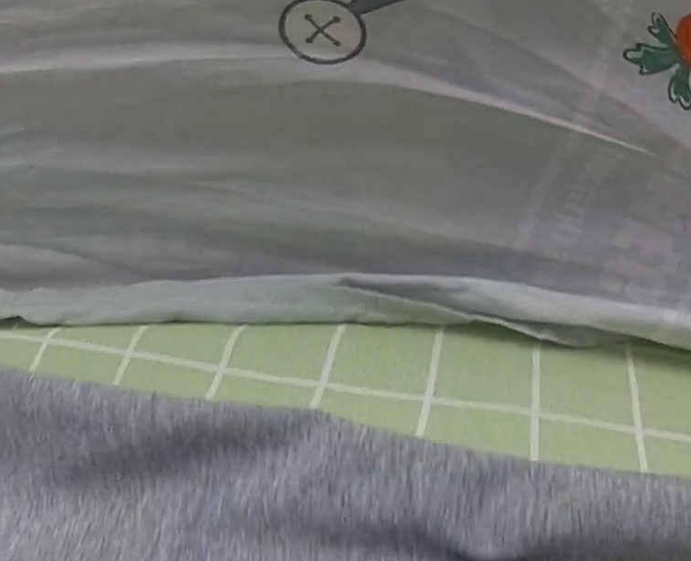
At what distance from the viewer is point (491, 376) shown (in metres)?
0.22

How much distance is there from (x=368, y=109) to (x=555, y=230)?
85mm

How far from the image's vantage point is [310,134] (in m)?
0.27

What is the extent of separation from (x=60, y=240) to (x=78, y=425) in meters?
0.14

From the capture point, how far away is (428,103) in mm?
252

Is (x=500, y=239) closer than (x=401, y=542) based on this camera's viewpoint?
No

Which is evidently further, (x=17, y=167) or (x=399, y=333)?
(x=17, y=167)

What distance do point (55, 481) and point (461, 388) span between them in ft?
0.42

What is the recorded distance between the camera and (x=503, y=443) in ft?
0.63

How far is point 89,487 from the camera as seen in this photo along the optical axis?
0.18 metres

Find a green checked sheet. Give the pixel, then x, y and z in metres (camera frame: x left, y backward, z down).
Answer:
[583,397], at (-0.076, -0.206, 0.034)

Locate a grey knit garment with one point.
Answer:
(308, 544)

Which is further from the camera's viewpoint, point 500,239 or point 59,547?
point 500,239

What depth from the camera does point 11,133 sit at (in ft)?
0.92

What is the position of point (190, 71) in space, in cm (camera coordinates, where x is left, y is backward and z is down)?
(5.7, -25.6, -8.4)

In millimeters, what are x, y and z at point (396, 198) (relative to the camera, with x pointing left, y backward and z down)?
(-20, -275, -33)

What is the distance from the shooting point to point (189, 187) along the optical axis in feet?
0.93

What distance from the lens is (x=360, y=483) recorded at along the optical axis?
0.557ft

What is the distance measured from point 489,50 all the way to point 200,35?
0.10 m
